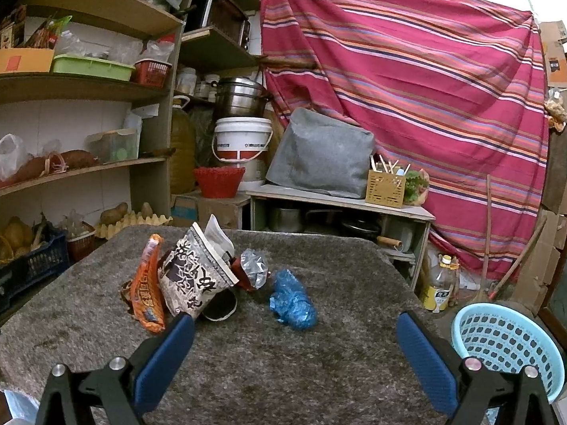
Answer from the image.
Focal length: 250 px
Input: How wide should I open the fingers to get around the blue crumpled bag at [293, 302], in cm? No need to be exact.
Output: about 5 centimeters
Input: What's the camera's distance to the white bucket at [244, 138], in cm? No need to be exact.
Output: about 109 centimeters
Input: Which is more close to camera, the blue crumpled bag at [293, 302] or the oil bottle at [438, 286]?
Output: the blue crumpled bag
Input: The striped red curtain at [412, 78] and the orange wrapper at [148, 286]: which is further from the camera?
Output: the striped red curtain
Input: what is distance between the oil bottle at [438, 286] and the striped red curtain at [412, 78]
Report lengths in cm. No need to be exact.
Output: about 109 centimeters
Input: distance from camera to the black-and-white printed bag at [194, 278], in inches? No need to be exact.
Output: about 11 inches
